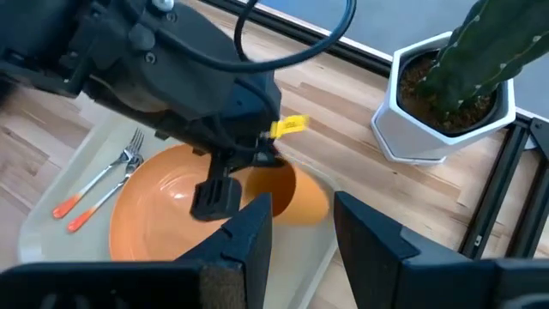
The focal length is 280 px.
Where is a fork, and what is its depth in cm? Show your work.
Pixel: (130, 151)
Edges: (57, 218), (144, 135)
Apparent span = √((144 − 57)² + (218 − 135)²) = 120 px
Physical span ≈ 19.6 cm
Distance = focal length × physical span ÷ apparent span = 280 × 19.6 ÷ 120 = 45.7 cm
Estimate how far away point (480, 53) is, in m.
0.232
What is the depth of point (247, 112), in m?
0.240
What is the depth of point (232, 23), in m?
0.541
